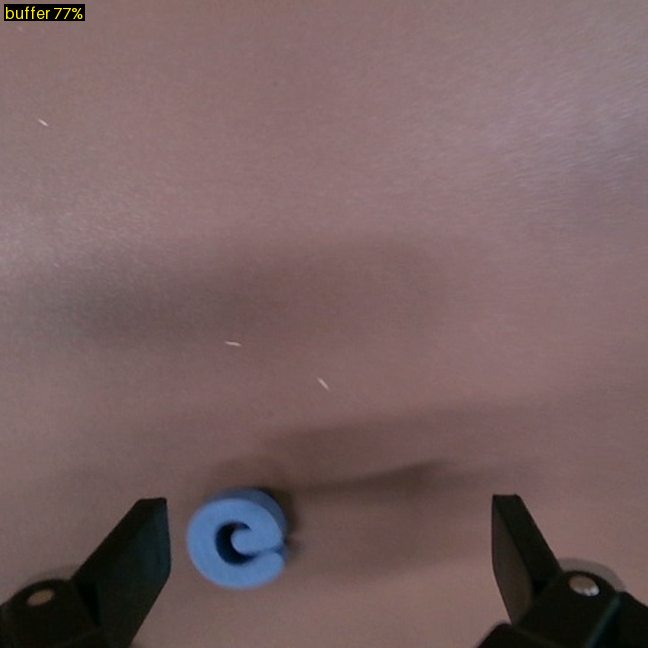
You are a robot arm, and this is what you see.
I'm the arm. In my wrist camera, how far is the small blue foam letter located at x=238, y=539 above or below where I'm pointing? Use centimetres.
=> 1.8 cm down.
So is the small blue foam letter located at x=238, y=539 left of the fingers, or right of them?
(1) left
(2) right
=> 1
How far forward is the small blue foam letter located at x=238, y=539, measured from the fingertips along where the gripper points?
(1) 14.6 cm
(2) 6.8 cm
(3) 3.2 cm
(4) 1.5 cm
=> 4
